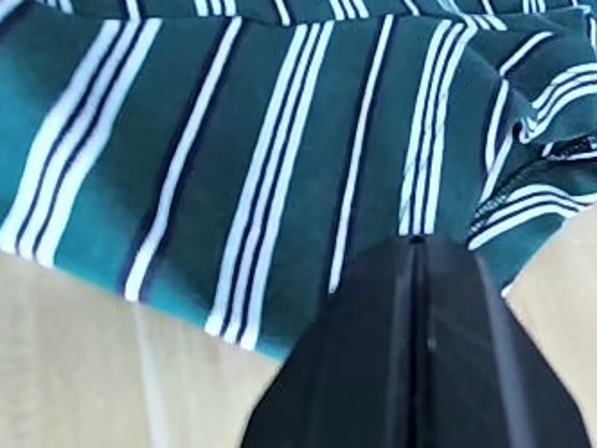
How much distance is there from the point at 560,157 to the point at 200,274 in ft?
0.392

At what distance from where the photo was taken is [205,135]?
0.128 metres

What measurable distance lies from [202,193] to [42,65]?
39 millimetres

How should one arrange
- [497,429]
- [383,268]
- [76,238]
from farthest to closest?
[76,238] > [383,268] > [497,429]

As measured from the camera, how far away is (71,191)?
11.2cm

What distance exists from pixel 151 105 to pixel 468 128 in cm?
8.1

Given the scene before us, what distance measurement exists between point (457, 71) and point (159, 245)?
0.305ft

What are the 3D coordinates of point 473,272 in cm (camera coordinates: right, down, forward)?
(2.5, 0.7, 7.5)

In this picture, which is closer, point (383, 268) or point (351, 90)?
point (383, 268)

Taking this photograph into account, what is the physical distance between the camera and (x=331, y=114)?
0.458 feet

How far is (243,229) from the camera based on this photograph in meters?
0.124

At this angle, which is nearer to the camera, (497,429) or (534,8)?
(497,429)

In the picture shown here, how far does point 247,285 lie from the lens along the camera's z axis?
0.120m

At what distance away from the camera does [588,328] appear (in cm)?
15.4

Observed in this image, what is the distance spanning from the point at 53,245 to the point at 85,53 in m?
0.041

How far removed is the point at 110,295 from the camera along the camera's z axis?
0.382 feet

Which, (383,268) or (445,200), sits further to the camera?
(445,200)

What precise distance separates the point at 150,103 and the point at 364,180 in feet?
0.172

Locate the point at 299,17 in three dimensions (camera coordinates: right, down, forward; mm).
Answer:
(0, -60, 157)

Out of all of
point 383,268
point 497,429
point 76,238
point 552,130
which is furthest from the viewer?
point 552,130

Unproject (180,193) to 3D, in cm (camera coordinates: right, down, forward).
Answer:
(-2.5, -0.7, 12.1)

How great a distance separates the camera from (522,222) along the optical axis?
0.501 ft

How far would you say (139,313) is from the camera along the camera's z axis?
11.7 cm
